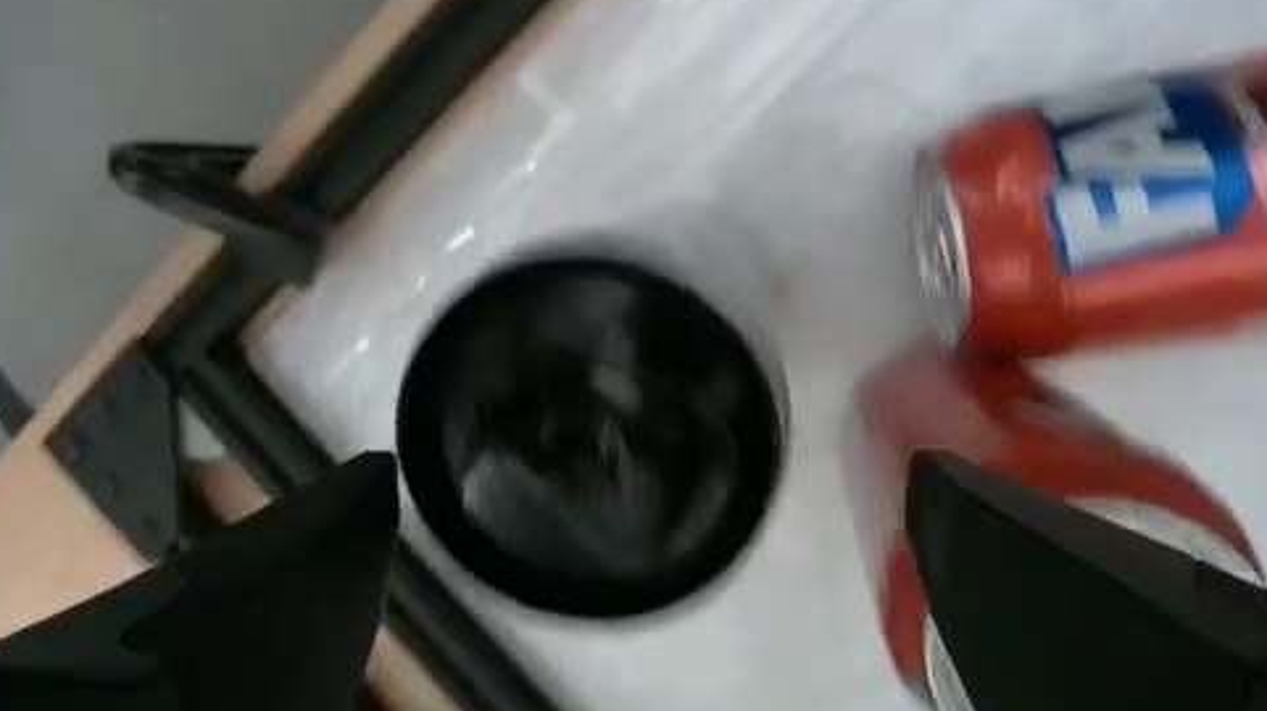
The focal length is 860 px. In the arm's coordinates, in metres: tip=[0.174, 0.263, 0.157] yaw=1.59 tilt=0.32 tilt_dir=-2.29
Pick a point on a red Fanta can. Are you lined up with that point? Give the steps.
Red Fanta can: at (1165, 188)
Where the gripper would land: (727, 331)
Offset right in the image ≈ 0.094 m
Offset up in the image ≈ 0.041 m
Image right, in the arm's axes = (cos(yaw), sin(yaw)) = (cos(1.59), sin(1.59)) = (-0.019, 1.000)
Image up, in the arm's axes = (-sin(yaw), cos(yaw)) = (-1.000, -0.019)
Move = offset right × image right + offset up × image up = 0.094 × (-0.019, 1.000) + 0.041 × (-1.000, -0.019) = (-0.043, 0.093) m
Target = tip + move = (0.174, 0.263) + (-0.043, 0.093) = (0.131, 0.356) m
Length of the move = √((-0.043)² + 0.093²) = 0.102 m
Lined up (within 0.02 m)? 0.102 ≥ 0.02, so no
